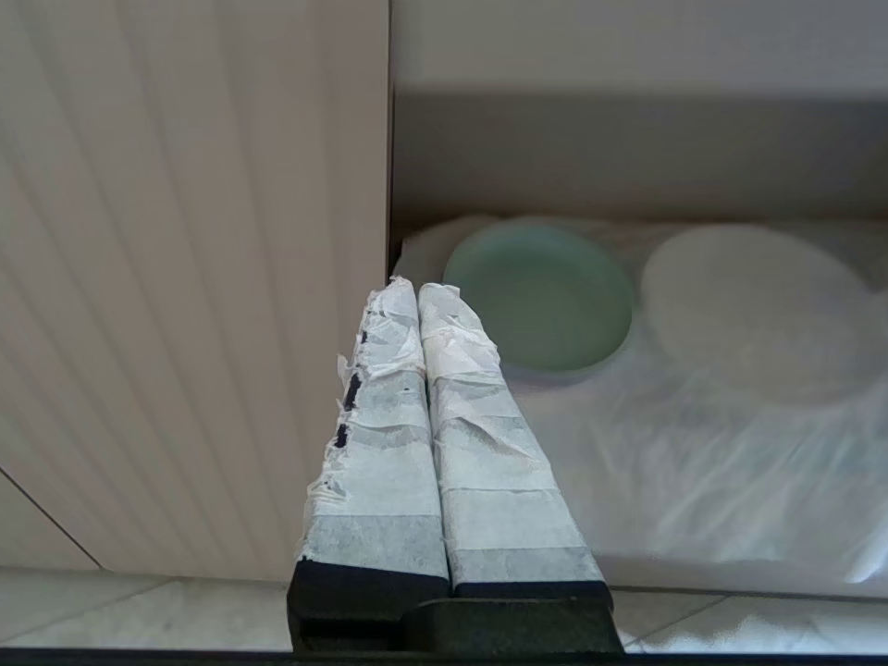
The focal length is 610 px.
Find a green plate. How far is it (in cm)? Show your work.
Location: (544, 285)
Edges: (497, 225), (598, 364)
Size in the image = √((598 − 497)² + (364 − 225)²) = 172 px
Physical size ≈ 18.8 cm
Distance = focal length × physical size ÷ size in the image = 610 × 18.8 ÷ 172 = 66.7 cm
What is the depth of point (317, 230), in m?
0.350
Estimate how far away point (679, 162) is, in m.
0.712
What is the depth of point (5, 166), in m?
0.323
